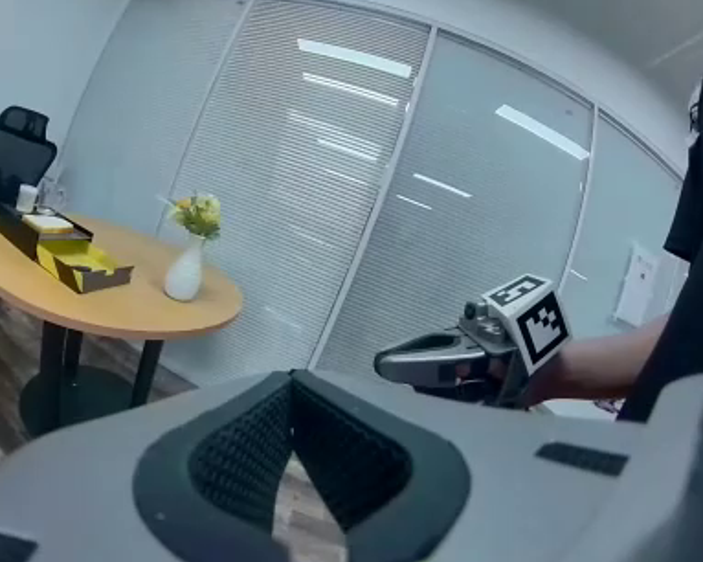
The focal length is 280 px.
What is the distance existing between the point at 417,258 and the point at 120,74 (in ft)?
7.282

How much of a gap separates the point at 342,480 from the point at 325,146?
139.0 cm

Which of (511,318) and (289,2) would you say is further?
(289,2)

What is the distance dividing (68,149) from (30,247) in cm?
161.5

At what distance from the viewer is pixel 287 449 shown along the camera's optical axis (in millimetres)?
104

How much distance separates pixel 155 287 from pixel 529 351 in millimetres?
867

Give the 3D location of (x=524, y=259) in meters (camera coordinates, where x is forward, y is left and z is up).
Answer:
(1.394, -0.894, 0.081)

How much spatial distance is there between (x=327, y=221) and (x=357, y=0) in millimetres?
1307

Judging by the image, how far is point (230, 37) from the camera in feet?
3.655

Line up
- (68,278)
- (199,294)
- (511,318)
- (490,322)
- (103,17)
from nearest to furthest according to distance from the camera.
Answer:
(511,318) → (490,322) → (68,278) → (199,294) → (103,17)

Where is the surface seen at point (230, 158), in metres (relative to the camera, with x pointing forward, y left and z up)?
(1.247, 0.616, 0.633)

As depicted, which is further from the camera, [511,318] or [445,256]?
[445,256]

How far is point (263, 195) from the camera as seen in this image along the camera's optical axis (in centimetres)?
128.9

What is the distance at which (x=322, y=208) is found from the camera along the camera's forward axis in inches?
51.71

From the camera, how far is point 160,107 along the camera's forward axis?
116.4 centimetres

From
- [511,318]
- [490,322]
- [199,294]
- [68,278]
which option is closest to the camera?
[511,318]

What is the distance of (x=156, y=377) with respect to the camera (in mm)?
1339

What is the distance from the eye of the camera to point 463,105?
1263 mm

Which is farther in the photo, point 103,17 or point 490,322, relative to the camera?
point 103,17

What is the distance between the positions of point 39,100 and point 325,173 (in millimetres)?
2061

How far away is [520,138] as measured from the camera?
1304 mm

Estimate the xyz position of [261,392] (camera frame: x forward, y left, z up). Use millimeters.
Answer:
(96, 31, -41)

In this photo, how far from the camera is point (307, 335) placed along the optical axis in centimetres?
140.9
